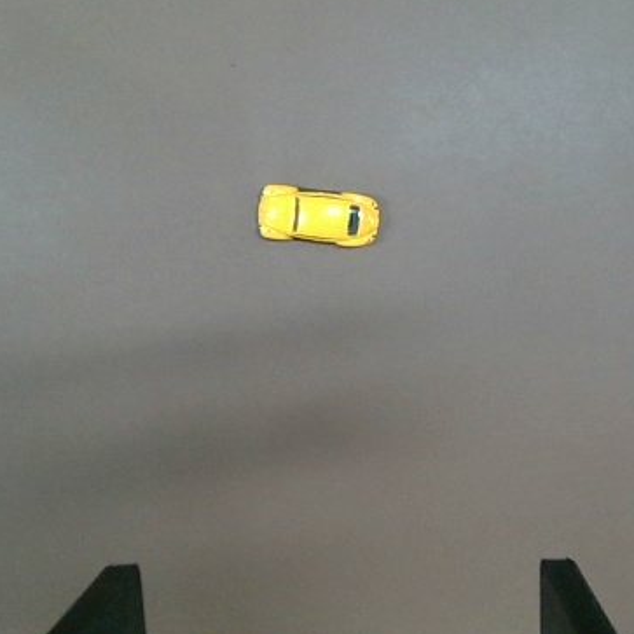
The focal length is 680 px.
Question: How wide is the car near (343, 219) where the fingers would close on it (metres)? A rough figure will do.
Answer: 0.04 m.

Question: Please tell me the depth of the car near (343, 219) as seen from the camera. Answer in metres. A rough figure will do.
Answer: 0.58 m.

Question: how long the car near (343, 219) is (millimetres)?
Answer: 102 mm.

